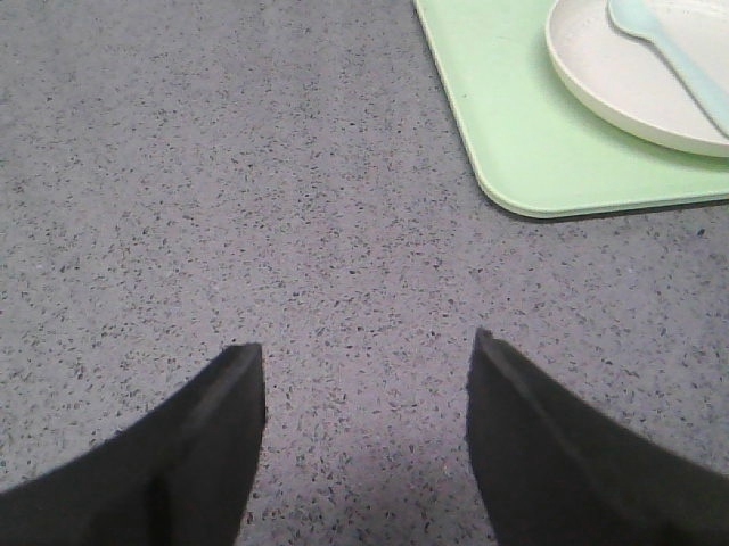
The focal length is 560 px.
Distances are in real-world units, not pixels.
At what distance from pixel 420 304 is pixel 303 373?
68 mm

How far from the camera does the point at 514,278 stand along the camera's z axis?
29.3cm

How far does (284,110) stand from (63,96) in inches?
5.92

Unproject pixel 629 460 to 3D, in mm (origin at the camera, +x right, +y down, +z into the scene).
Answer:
(34, 27, 72)

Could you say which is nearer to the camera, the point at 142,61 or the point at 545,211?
the point at 545,211

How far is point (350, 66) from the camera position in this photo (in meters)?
0.41

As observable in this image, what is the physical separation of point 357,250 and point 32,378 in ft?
0.54

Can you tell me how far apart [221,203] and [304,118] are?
8.7cm

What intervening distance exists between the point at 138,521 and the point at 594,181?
320mm

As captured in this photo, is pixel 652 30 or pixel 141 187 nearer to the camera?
pixel 141 187

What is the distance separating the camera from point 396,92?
0.39m

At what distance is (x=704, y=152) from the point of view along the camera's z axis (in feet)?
1.08

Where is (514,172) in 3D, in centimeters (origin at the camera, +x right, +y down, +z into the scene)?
(9.0, -4.6, 33.8)

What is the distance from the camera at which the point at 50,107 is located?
1.223ft

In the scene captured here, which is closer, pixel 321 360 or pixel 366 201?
pixel 321 360

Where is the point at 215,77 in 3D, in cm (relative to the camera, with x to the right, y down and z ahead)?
(-10.5, -12.0, 39.4)

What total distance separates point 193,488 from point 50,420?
20.3 cm

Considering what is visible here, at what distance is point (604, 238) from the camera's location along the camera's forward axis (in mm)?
310

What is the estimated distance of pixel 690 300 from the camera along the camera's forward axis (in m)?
0.29

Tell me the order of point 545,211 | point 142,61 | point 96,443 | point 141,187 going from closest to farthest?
1. point 96,443
2. point 545,211
3. point 141,187
4. point 142,61

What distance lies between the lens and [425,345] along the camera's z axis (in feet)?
0.88

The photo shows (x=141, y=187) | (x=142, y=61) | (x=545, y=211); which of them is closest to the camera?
(x=545, y=211)

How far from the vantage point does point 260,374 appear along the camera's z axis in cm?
11.6
